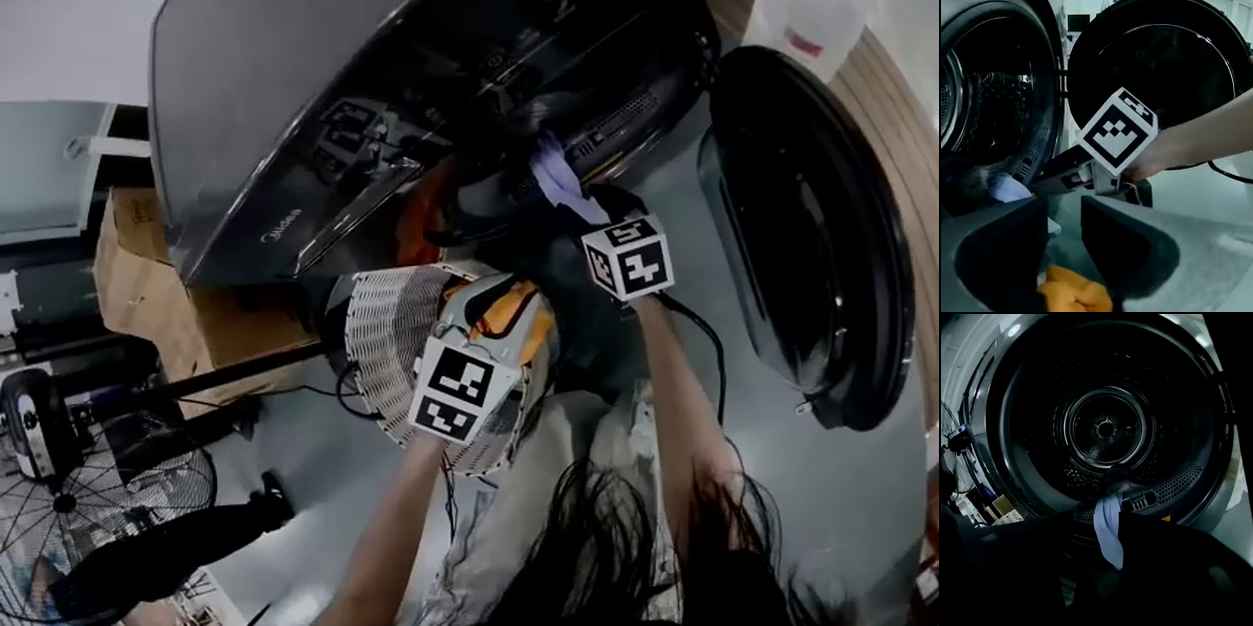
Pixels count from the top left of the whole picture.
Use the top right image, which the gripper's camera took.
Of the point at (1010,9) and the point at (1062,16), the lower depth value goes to the point at (1010,9).
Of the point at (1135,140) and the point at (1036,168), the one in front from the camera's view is the point at (1135,140).
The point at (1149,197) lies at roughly 0.250 m from the camera.
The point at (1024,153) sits 0.393 m from the camera.
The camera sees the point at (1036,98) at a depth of 0.388 m.
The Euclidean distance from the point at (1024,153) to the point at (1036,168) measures 0.054 m.
